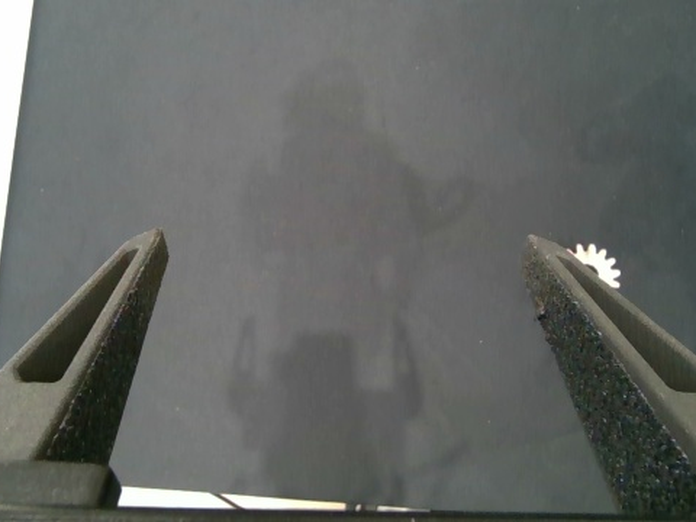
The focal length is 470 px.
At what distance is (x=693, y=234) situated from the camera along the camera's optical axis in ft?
1.17

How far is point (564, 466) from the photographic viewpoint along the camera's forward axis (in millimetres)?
330

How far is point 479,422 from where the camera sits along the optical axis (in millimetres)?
331

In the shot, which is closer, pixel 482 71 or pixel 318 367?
pixel 318 367

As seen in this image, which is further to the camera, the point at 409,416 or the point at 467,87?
the point at 467,87

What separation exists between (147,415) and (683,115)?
0.45 m

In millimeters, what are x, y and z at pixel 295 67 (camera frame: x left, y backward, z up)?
(41, -359, 149)

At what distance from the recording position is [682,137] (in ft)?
1.20

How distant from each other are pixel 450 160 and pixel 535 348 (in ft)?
0.48

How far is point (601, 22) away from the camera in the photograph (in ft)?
1.23

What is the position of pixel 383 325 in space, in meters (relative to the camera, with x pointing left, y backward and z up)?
(-0.024, -0.337, -0.046)

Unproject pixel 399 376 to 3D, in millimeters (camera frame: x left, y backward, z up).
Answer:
(-35, -333, -80)

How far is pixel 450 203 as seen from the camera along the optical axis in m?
0.35

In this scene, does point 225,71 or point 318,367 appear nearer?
point 318,367

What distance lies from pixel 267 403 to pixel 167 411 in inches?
2.80

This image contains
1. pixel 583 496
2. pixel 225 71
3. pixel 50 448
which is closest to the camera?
pixel 50 448

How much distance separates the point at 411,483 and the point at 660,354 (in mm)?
267

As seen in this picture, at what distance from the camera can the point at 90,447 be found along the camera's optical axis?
75mm

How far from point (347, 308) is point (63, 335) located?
0.26 meters

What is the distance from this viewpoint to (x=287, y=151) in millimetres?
350

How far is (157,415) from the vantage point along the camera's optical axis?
32.0cm

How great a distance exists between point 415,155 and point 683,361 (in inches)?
11.08

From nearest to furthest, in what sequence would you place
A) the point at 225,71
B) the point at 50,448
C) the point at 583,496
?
the point at 50,448, the point at 583,496, the point at 225,71
